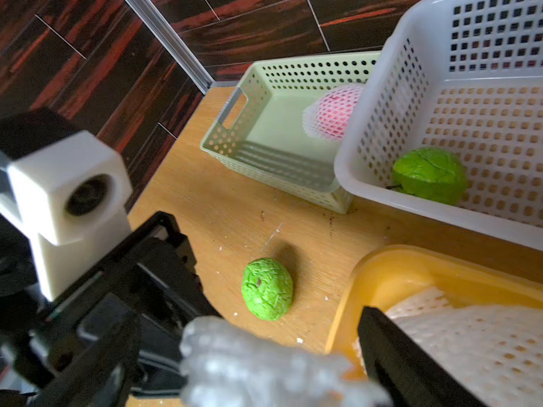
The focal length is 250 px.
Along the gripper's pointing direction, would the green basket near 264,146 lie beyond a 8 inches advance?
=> Yes
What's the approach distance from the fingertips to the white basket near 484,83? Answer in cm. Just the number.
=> 27.9
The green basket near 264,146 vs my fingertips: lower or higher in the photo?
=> Higher
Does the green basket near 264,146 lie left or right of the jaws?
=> right
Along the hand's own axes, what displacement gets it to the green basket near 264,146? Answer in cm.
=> right 3.5, then down 8.1, then forward 41.4
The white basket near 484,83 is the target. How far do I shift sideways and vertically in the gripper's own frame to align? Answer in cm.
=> right 30.4, then up 4.6
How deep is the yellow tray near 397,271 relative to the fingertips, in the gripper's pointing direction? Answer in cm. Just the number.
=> 13.4
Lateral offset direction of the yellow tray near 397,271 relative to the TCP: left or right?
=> right
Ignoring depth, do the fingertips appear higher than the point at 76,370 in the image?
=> Yes
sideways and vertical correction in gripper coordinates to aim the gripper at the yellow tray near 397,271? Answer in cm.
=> right 15.7, then down 11.0
